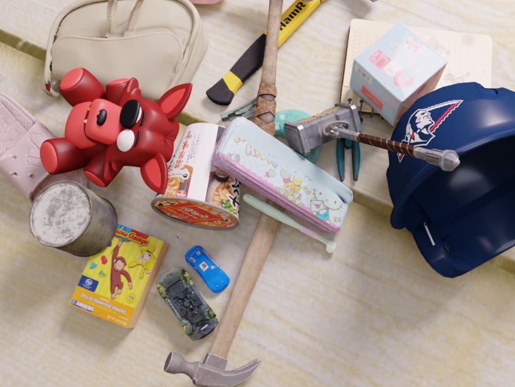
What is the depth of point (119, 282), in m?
0.79
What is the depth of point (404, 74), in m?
0.77
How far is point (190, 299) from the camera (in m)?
0.79
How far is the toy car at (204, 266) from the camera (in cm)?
80.3
